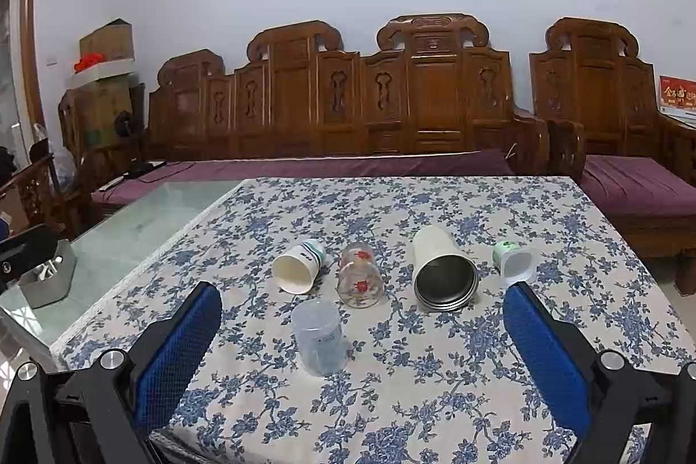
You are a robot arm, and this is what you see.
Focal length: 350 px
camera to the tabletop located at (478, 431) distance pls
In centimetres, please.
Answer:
27.8 centimetres
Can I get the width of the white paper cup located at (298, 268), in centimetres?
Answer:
9.3 centimetres
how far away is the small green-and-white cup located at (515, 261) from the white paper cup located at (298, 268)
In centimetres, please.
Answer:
33.2 centimetres
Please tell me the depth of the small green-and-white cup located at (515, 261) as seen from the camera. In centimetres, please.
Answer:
48.6 centimetres
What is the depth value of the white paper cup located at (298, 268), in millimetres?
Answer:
521 millimetres
